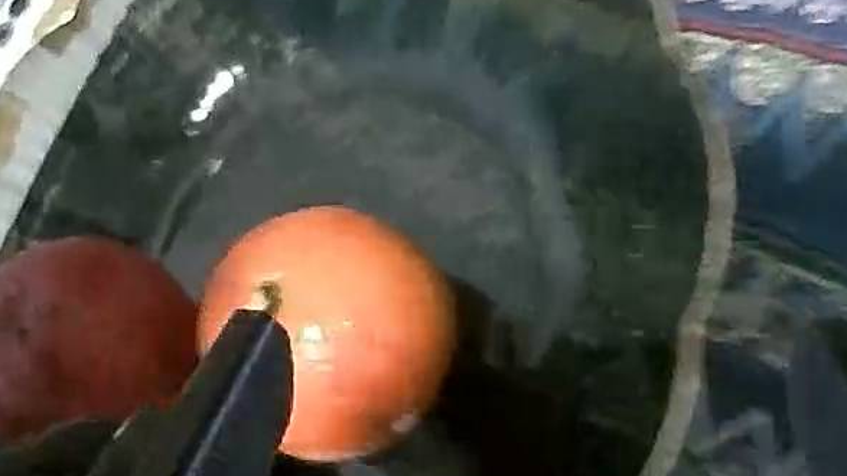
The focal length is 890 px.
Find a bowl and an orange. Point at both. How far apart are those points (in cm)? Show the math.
Bowl: pixel (648, 67), depth ≈ 19.7 cm
Orange: pixel (331, 329), depth ≈ 18.8 cm
Gap across the image ≈ 9.0 cm
Depth gap = 19.7 − 18.8 = 0.9 cm
Distance = √(gap across the image² + depth gap²) = √(9.0² + 0.9²) = 9.0 cm
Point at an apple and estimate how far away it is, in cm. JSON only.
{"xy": [78, 344], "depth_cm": 20.0}
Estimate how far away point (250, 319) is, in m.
0.108
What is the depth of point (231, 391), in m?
0.093
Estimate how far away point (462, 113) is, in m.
0.256
